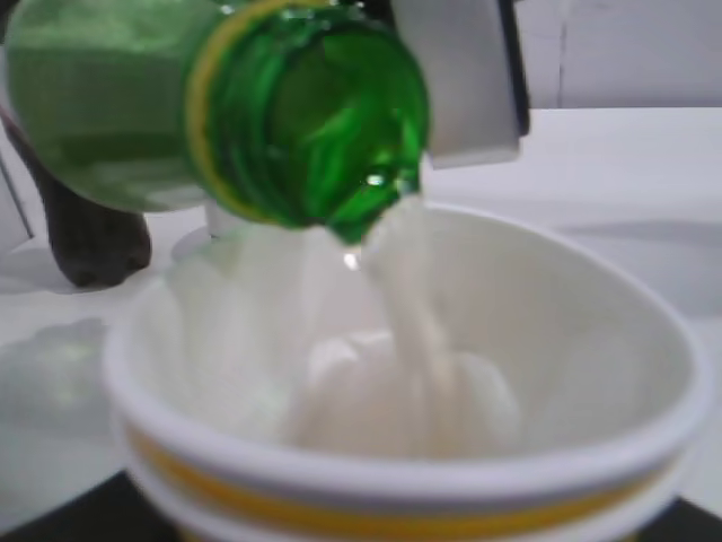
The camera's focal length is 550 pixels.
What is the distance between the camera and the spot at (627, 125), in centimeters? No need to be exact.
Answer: 55
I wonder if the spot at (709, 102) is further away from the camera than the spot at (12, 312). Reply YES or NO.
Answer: YES.
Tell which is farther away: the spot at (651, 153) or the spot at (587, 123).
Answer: spot at (587, 123)
